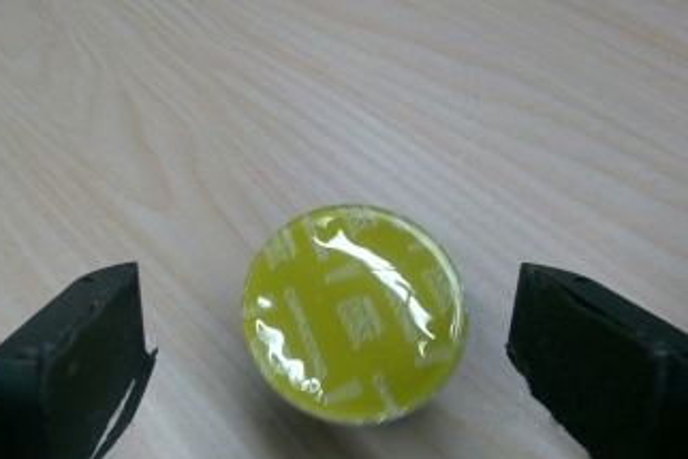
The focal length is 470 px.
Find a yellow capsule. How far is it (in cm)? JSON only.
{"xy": [357, 310], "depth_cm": 11.0}
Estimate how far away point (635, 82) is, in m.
0.169
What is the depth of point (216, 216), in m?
0.167
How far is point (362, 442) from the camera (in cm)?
13.0
